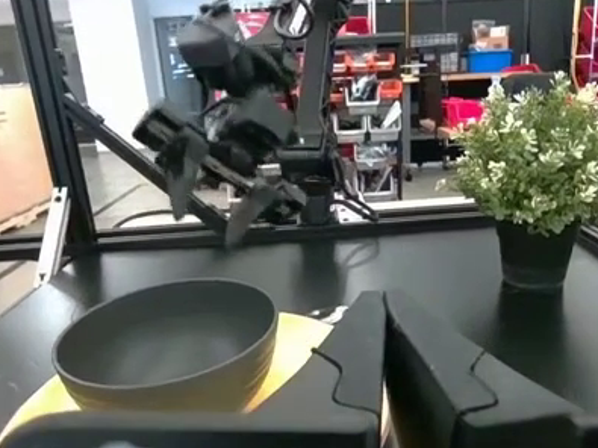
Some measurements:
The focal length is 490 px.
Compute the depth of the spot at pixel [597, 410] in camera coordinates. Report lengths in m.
Around 0.332 m.

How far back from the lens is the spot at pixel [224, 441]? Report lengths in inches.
Its depth is about 1.4 in.

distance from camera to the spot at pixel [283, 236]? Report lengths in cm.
That's 73.3 cm.

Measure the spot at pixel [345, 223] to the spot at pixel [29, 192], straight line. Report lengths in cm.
Roughly 368.3 cm.

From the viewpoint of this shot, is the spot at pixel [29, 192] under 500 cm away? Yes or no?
Yes.

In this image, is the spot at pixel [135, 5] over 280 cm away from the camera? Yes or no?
Yes.

